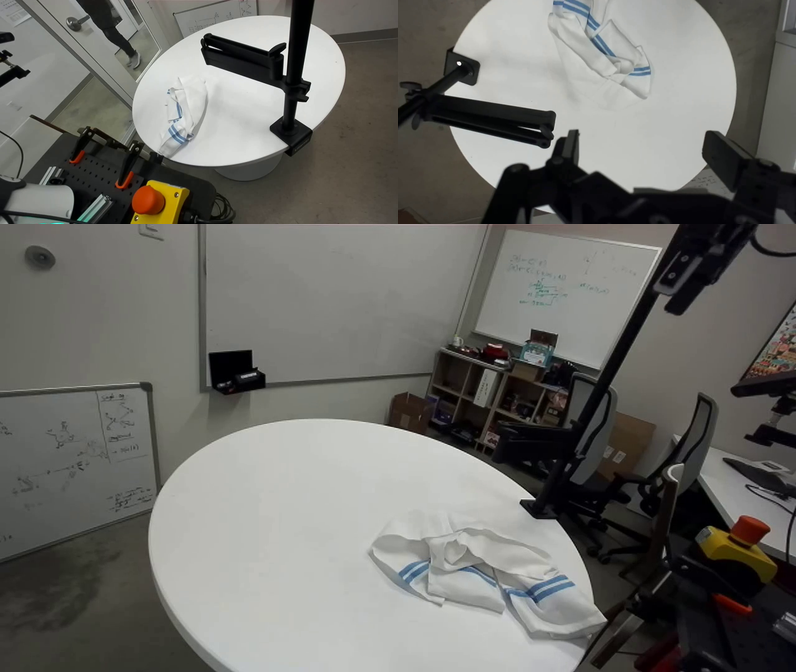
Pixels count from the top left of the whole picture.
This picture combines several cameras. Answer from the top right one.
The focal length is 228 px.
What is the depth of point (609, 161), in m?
0.82
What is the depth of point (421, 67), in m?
1.40
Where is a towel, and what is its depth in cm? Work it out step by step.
Position in the image: (597, 62)
Edge pixels: (562, 63), (629, 38)
Apparent size = sqrt((629 - 562)^2 + (63 - 38)^2) = 72 px
Actual size: about 18.3 cm
Distance from the camera = focal length * actual size / apparent size = 228 * 18.3 / 72 = 58.0 cm
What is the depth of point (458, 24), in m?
1.29
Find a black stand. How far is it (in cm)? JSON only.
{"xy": [469, 107], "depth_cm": 47.1}
